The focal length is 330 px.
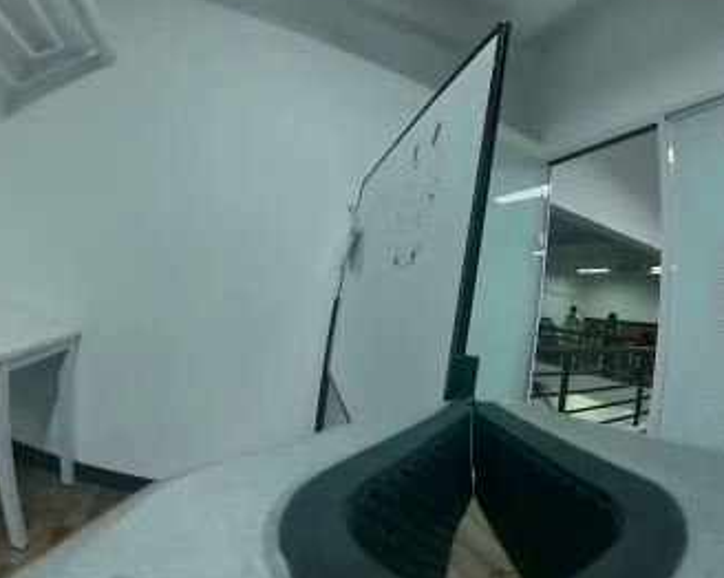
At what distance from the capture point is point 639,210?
1.62 m

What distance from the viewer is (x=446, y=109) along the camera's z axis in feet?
2.04

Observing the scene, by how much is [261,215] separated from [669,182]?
2.12 m

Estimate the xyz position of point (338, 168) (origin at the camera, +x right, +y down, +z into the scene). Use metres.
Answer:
(-0.144, -0.640, 1.767)

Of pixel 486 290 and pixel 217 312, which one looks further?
pixel 486 290

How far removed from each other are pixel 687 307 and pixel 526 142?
63.17 inches

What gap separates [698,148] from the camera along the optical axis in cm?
99.6

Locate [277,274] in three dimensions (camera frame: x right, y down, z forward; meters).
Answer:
(-0.423, -0.067, 1.722)

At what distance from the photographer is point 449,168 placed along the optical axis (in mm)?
537

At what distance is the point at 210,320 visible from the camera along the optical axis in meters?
1.66

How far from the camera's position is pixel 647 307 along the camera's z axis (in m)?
1.50

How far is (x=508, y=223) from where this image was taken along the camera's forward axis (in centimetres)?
200.3

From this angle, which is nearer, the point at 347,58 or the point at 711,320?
the point at 711,320

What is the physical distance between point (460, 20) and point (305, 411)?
2850 millimetres

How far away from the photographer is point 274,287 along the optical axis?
172.0 centimetres

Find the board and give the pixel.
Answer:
(409, 268)

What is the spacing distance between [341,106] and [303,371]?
4.731ft
